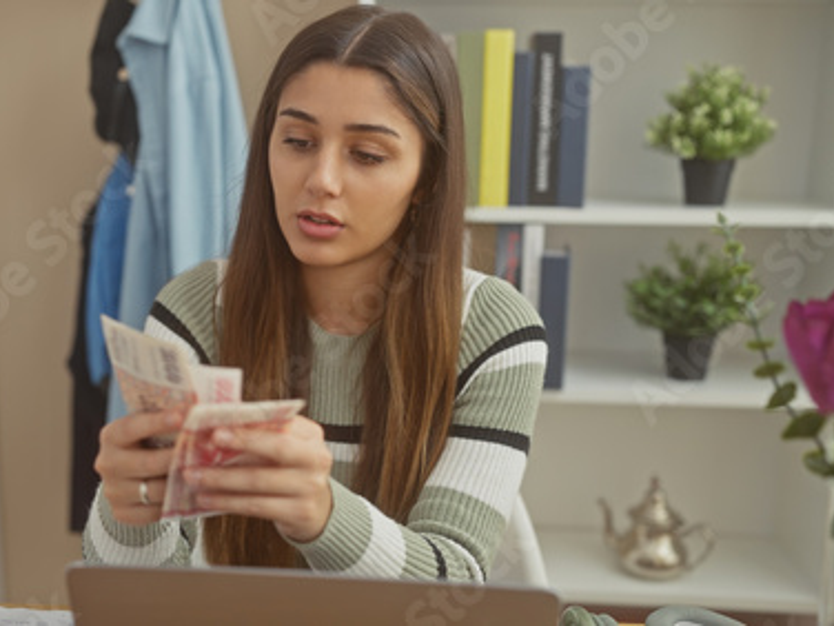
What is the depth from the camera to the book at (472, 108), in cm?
178.5
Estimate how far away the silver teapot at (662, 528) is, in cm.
198.7
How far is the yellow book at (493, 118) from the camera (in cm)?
178.9
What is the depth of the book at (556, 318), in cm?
186.1
